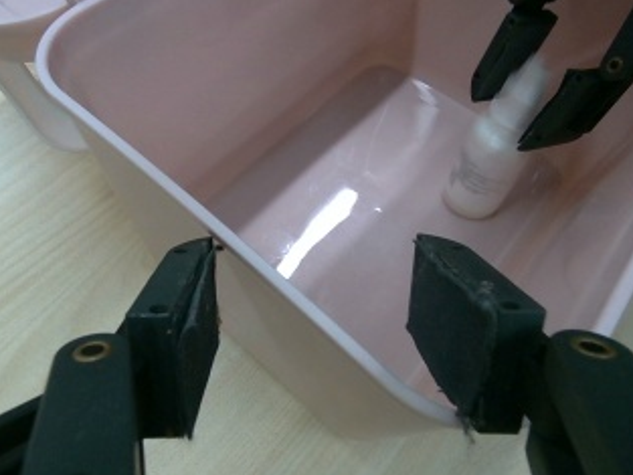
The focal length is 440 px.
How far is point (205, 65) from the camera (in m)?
0.186
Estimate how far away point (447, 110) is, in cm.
28.6
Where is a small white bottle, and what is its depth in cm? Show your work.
Position in the image: (484, 172)
Edges: (464, 215), (540, 63)
Size in the image = sqrt((540 - 464)^2 + (215 - 63)^2) = 170 px
Physical size ≈ 8.2 cm
Depth = focal length * physical size / size in the image = 440 * 8.2 / 170 = 21.2 cm
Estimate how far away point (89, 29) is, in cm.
13.8
